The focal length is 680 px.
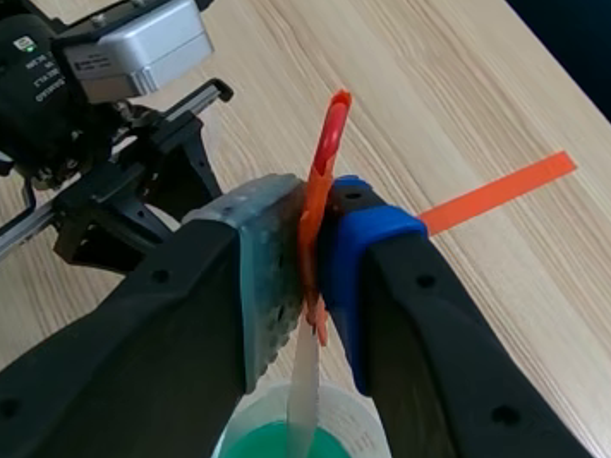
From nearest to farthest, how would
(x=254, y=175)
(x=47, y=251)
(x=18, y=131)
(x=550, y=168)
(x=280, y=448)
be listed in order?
(x=18, y=131), (x=280, y=448), (x=47, y=251), (x=254, y=175), (x=550, y=168)

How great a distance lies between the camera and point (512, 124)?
545mm

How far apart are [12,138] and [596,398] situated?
0.384 meters

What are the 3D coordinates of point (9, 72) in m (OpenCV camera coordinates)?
(-0.129, -0.069, 0.304)

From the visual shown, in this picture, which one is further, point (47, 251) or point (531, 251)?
point (531, 251)

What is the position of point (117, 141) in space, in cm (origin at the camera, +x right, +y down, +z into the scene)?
(-8.6, -4.1, 31.8)

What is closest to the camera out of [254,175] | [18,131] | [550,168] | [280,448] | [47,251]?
[18,131]

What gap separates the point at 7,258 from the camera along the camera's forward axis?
1.439ft

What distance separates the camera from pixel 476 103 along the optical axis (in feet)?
1.807

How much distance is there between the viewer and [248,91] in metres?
0.524

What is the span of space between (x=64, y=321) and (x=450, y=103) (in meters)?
0.333

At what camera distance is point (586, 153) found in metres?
0.541

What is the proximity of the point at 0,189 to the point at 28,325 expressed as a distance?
9.8 centimetres

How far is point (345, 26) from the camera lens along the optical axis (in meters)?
0.572

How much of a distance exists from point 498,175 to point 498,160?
0.015 meters

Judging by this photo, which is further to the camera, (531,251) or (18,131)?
(531,251)

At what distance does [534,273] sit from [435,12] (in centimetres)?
26.1

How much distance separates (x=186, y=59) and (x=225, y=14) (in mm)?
313

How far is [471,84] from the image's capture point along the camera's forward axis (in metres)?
0.560

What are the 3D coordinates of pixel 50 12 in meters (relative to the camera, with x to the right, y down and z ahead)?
(-0.198, -0.170, 0.534)

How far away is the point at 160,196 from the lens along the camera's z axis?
0.349 meters

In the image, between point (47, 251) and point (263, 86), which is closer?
point (47, 251)

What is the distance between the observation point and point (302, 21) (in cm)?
56.7
